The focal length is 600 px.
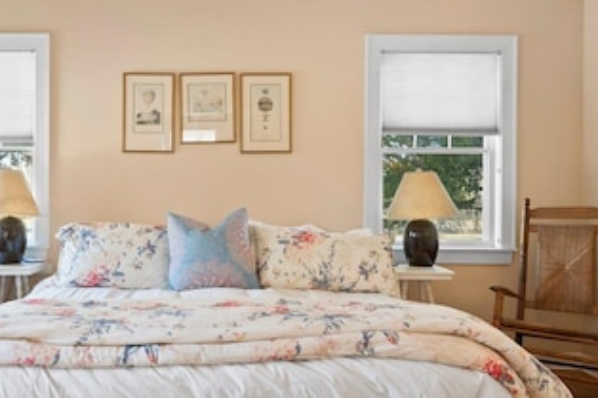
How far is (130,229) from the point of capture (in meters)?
3.34

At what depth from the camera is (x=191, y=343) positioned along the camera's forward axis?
78.1 inches

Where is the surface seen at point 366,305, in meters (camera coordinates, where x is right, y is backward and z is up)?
(0.27, -2.55, -0.44)

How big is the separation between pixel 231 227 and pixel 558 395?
1710mm

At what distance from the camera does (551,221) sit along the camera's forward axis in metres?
4.08

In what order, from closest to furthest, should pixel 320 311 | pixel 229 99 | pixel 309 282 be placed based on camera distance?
pixel 320 311
pixel 309 282
pixel 229 99

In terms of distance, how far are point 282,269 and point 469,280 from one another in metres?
1.53

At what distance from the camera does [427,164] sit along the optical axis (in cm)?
424

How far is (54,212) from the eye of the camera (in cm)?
375

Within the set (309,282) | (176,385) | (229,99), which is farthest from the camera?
(229,99)

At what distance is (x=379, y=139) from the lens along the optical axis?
4083 millimetres

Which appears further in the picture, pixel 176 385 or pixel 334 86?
pixel 334 86

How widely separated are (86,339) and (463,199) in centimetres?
302

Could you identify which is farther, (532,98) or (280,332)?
(532,98)

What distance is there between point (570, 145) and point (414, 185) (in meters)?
1.25

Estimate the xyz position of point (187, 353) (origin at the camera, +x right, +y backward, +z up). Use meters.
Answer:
(-0.38, -1.95, -0.52)

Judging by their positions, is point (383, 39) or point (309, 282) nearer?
point (309, 282)

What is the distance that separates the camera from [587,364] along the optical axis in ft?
11.5

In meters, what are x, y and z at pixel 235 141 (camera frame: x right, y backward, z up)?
(-0.44, -3.95, 0.38)

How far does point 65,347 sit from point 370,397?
102 cm

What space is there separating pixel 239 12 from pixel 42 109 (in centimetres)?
145

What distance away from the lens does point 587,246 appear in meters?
3.87

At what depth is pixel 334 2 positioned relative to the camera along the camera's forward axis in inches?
159
